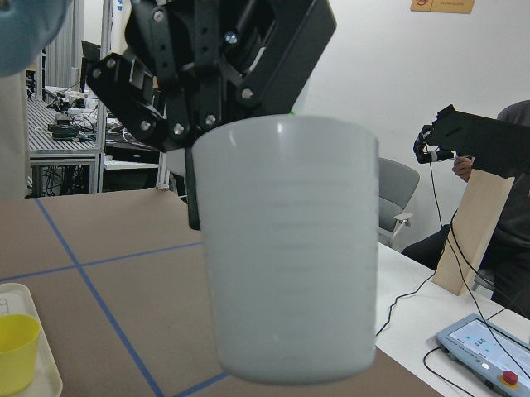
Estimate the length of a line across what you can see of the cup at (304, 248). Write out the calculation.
Actual span ≈ 6.4 cm
Edges: (205, 251), (376, 247)
Span in pixels = √((376 - 205)² + (251 - 247)²) = 171 px
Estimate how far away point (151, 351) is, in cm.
62.8
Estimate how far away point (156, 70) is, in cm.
19.1
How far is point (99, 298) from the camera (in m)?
0.73
